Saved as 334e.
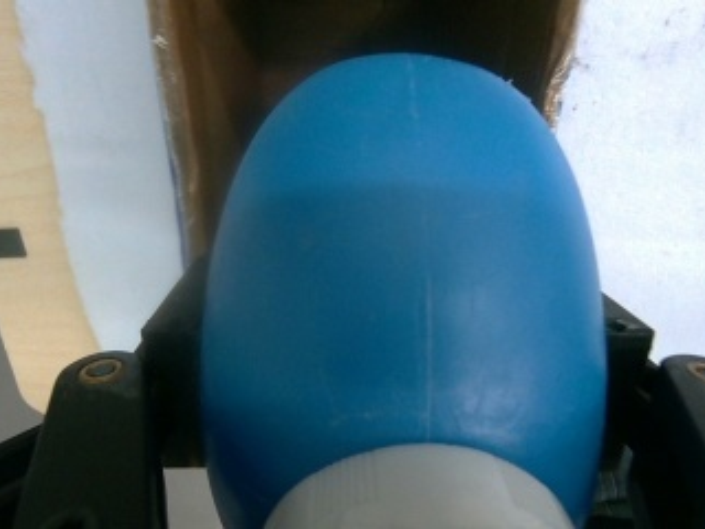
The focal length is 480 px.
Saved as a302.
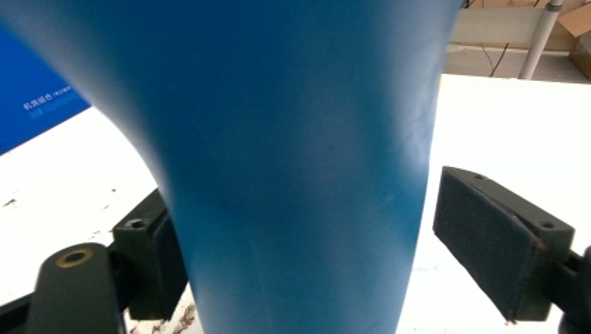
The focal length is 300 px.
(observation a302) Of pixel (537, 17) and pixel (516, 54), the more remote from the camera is pixel (516, 54).
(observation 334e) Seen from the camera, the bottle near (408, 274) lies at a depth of 63 millimetres.
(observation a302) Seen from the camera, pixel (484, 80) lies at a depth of 334 millimetres.
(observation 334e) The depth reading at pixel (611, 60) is 274 millimetres.
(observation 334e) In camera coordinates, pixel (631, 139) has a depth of 292 millimetres.
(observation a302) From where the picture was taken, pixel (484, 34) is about 1578 millimetres away.
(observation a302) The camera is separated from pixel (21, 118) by 281 millimetres.
